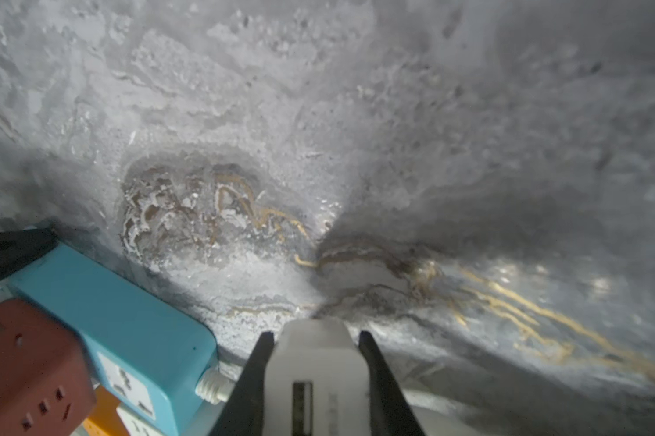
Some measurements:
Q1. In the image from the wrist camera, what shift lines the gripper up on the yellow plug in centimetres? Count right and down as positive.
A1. -16.4, 16.6

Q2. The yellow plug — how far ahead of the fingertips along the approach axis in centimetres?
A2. 5.9

